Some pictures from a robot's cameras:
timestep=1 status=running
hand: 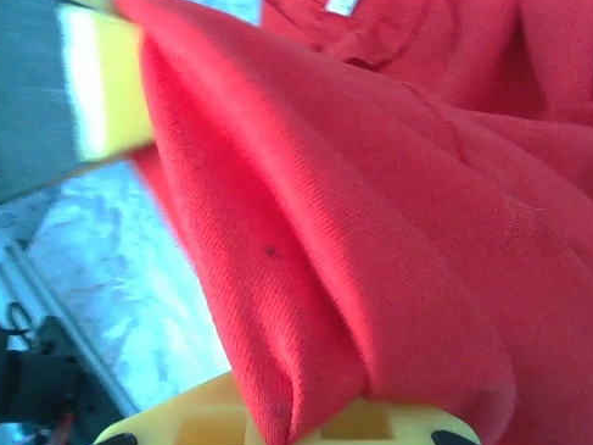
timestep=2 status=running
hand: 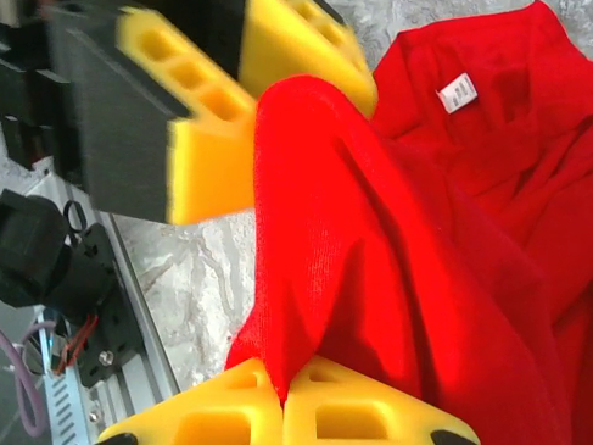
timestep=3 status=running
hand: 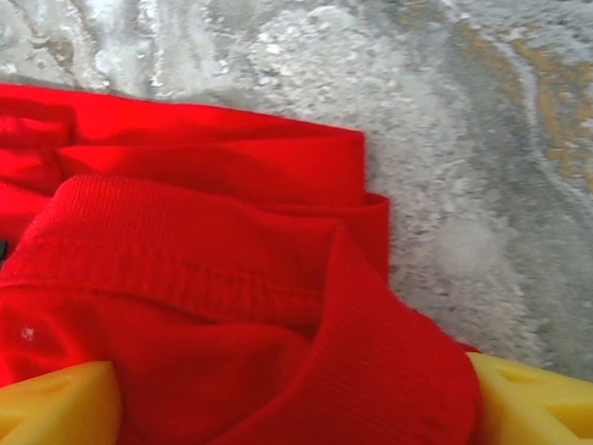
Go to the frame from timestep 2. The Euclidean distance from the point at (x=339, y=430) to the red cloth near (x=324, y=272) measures 26 mm.
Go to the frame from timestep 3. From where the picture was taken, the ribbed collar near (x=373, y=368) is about 75 mm away.
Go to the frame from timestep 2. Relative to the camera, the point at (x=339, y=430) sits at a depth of 74 mm.
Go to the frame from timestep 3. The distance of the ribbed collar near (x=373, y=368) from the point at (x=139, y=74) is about 89 mm.
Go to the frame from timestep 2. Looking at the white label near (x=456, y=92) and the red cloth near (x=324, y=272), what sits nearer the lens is the red cloth.
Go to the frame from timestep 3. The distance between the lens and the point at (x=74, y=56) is 122 mm.
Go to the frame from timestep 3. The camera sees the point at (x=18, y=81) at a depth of 128 mm.
